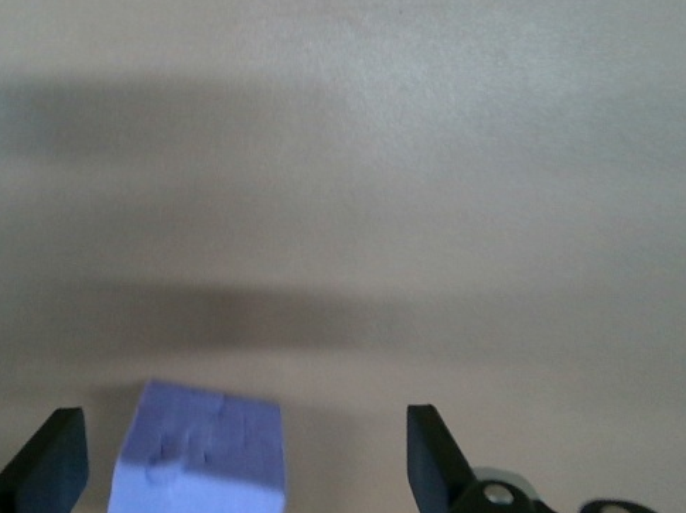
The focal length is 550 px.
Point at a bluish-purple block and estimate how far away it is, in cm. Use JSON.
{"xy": [198, 481], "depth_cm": 19.5}
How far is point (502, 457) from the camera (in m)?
0.259
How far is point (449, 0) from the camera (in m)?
0.215
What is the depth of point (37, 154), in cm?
22.3
